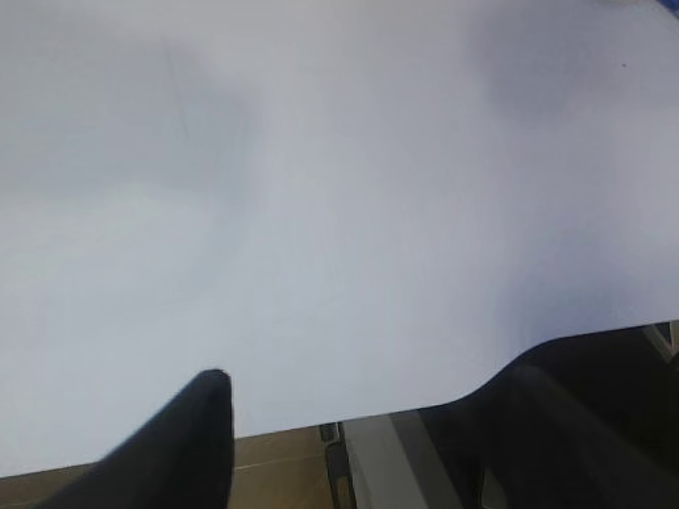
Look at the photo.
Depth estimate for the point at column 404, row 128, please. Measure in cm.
30.1 centimetres
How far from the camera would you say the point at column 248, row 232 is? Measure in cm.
30.4 centimetres
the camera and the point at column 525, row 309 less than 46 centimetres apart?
yep
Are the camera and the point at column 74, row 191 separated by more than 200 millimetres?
yep
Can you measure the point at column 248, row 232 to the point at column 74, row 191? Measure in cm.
7.8 centimetres
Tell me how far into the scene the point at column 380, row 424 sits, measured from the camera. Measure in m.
0.829 metres
